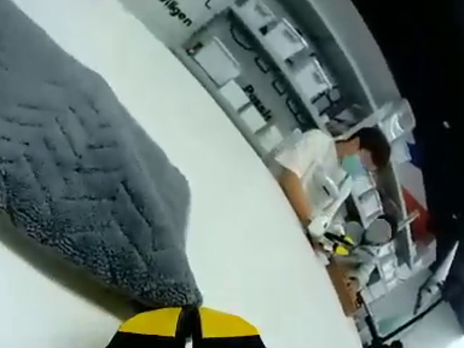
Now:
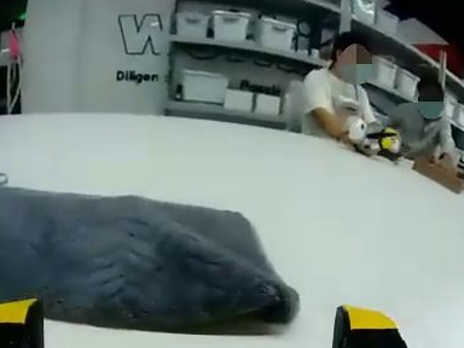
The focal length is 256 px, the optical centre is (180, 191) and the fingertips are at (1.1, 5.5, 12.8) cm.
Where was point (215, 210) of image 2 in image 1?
[167, 159]
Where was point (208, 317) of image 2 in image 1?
[106, 283]
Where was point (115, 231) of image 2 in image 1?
[57, 93]
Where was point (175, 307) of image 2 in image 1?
[71, 237]
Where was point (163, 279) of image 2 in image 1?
[75, 186]
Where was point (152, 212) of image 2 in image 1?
[111, 104]
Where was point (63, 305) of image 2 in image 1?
out of view
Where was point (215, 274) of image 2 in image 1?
[146, 235]
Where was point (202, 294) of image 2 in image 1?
[117, 245]
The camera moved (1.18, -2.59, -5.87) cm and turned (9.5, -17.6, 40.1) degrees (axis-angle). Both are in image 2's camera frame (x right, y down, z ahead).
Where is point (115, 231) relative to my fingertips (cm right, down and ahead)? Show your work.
Same point in image 1: (57, 93)
Lens distortion: large, but it mostly cancels out here
With the camera's turn undone = (57, 93) rotated by (-9.5, 17.6, -40.1) degrees = (125, 207)
Shift in y = 207 − 231 = -24 px
Pixels from centre = 207 − 191 = 16 px
Depth = (focal length × move down − pixels from centre × move ahead) ÷ shift = (256 × (-2.59) − 16 × (-5.87)) ÷ (-24) = (-663.04 − (-93.92)) ÷ (-24) = -569.12 ÷ (-24) = 23.7 cm
Right of the camera ≈ -6.2 cm
Down from the camera ≈ 3.8 cm
From the fingertips = (right, down, depth) − fingertips = (-6.2, 3.8, 23.7) − (1.1, 5.5, 12.8) = (-7.3, -1.7, 10.9) cm
Between the fingers? no
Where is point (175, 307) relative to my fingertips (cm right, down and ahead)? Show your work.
Same point in image 1: (71, 237)
Lens distortion: too large to triangulate
Depth by eye ≈ 15.3 cm
Right of the camera ≈ -0.3 cm
Down from the camera ≈ 7.5 cm
From the fingertips = (right, down, depth) − fingertips = (-0.3, 7.5, 15.3) − (1.1, 5.5, 12.8) = (-1.4, 2.0, 2.5) cm
Between the fingers? no
